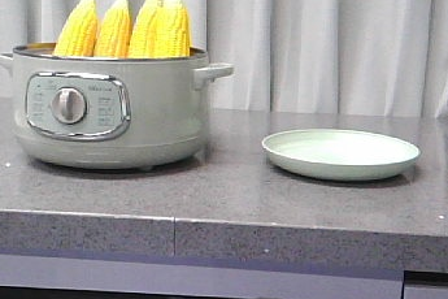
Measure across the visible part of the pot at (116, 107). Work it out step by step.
Real span ≈ 22.8 cm
Opposite edges: (14, 103), (207, 111)
Span in the image = √((207 − 14)² + (111 − 103)²) = 193 px
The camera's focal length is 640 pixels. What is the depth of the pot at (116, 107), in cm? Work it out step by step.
Distance from the camera = focal length × real span / span in the image = 640 × 22.8 / 193 = 75.6 cm
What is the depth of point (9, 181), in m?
0.725
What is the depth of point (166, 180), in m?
0.751
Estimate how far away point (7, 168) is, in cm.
77.7
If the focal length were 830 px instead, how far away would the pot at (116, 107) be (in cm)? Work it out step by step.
Distance from the camera = focal length × real span / span in the image = 830 × 22.8 / 193 = 98.1 cm
